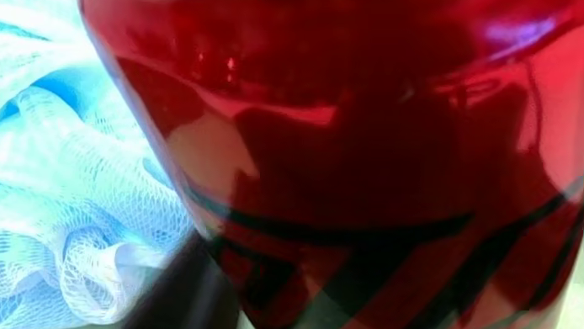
In camera coordinates, the spot at pixel (126, 257) has a depth of 14.7 centimeters.
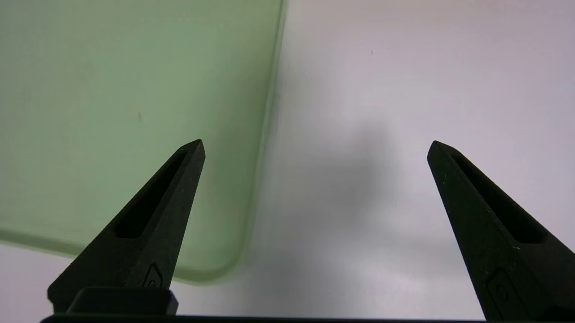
In camera coordinates, the spot at pixel (290, 235) has a depth of 20.7 centimeters.
